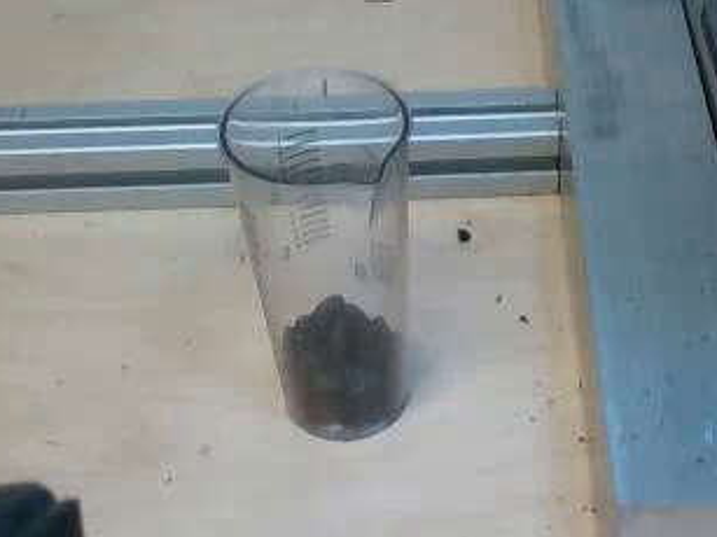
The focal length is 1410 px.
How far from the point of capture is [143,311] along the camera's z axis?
498mm

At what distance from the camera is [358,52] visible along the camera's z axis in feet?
1.97

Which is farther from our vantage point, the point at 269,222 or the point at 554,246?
the point at 554,246

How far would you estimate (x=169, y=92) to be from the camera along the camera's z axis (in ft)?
1.93

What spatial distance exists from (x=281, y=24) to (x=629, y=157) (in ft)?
0.69

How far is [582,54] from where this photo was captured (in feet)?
1.67

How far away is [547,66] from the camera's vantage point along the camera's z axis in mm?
560

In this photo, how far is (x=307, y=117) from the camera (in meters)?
0.41

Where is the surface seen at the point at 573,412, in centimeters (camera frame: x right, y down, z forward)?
(6.9, 4.6, 45.0)

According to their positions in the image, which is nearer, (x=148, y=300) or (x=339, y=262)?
(x=339, y=262)

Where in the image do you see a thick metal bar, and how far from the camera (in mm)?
[648, 197], 449 mm

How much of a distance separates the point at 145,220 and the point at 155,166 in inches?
0.83

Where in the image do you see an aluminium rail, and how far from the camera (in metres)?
[99, 145], 0.522 metres

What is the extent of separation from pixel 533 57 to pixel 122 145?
0.583 feet

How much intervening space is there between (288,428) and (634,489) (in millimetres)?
129

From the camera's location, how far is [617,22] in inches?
20.52

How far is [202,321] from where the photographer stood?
1.615 ft

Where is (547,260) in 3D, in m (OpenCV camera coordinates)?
(0.067, -0.003, 0.502)

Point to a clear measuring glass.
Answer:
(321, 255)
